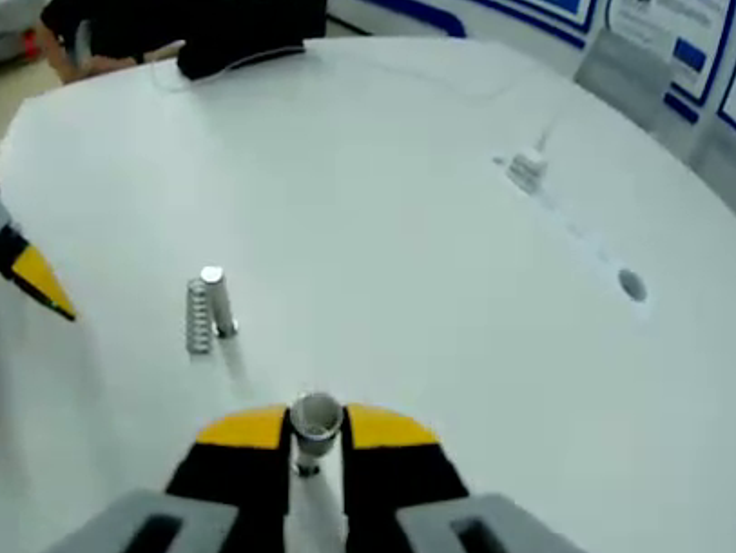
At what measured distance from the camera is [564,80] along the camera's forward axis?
77.5 cm

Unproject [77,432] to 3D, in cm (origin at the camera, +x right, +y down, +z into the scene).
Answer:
(-16.5, 10.1, 16.3)

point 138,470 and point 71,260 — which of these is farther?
point 71,260

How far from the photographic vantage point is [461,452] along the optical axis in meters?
0.206

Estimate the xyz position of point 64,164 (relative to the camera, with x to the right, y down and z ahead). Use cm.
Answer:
(-33.3, -11.5, 30.8)

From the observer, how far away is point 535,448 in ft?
0.692

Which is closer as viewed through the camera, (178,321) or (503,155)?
(178,321)

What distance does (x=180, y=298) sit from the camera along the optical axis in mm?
240

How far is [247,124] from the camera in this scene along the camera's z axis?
1.304 ft

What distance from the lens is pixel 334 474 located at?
0.616 feet

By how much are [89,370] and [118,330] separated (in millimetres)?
36

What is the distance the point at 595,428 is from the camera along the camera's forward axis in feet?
0.731

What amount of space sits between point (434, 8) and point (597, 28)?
138.8 centimetres

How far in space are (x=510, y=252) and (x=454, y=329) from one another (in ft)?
0.346

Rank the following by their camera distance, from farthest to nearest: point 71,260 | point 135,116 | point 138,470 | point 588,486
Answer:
point 135,116
point 71,260
point 588,486
point 138,470

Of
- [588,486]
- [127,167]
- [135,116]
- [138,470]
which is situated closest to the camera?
[138,470]

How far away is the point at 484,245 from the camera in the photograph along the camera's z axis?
1.061ft

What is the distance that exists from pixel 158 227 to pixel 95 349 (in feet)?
0.390

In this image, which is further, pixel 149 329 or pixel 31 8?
pixel 31 8

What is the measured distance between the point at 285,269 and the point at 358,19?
12.738 ft

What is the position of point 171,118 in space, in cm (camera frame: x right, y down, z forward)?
(-23.7, -18.9, 38.9)

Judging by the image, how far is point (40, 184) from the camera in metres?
0.283

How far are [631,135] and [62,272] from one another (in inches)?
37.36
